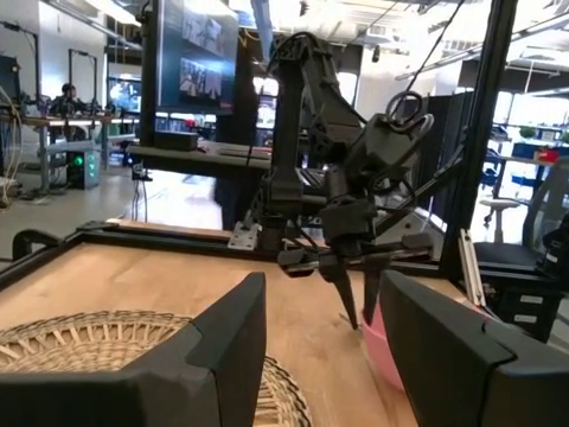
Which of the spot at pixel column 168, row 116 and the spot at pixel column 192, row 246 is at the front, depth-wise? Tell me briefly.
the spot at pixel column 192, row 246

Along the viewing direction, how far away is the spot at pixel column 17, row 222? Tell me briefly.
About 332 centimeters.

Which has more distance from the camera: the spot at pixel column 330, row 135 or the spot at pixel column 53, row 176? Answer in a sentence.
It would be the spot at pixel column 53, row 176.

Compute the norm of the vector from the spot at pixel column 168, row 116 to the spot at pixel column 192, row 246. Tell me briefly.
Roughly 64 centimeters.

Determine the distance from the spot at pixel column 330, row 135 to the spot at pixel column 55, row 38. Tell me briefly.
Best guess: 545 centimeters.

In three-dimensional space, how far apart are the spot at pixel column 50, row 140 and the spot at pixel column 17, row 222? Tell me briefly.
Approximately 164 centimeters.

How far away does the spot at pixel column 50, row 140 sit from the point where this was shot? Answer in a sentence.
I'd say 458 centimeters.

